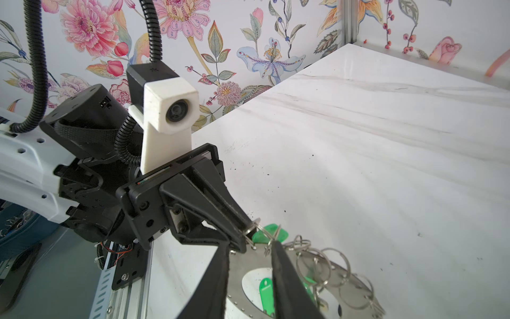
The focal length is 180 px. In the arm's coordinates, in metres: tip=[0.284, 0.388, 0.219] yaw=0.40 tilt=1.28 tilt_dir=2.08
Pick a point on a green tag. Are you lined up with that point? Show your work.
Green tag: at (259, 238)
Going straight down, the gripper lands at: (302, 306)
Gap right in the picture: about -0.004 m
Gap up in the picture: about 0.021 m
Picture right, in the arm's axes = (cos(yaw), sin(yaw)) = (cos(0.40), sin(0.40)) = (0.921, 0.389)
Picture up, in the arm's axes = (-sin(yaw), cos(yaw)) = (-0.389, 0.921)
Move = gap right * picture right + gap up * picture up = -0.004 * (0.921, 0.389) + 0.021 * (-0.389, 0.921) = (-0.012, 0.018) m
Goal = tip + move = (0.284, 0.388) + (-0.012, 0.018) = (0.272, 0.406) m
Distance to move = sqrt((-0.012)^2 + 0.018^2) = 0.022 m
Lined up (within 0.02 m)? 0.022 >= 0.02, so no
